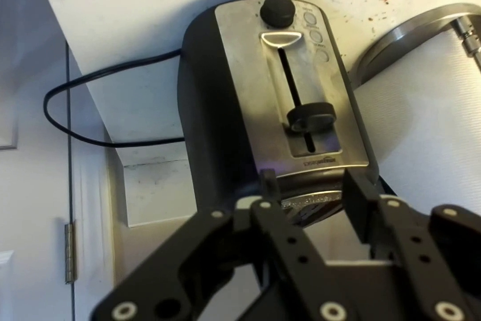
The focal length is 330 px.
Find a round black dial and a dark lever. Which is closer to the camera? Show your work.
Round black dial: pixel (278, 13), depth ≈ 26.7 cm
Dark lever: pixel (312, 117), depth ≈ 22.7 cm
Depths: 22.7 < 26.7
Closer to the camera: dark lever
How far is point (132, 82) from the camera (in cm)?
37.7
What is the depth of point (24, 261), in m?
0.513
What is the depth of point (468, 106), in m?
0.357
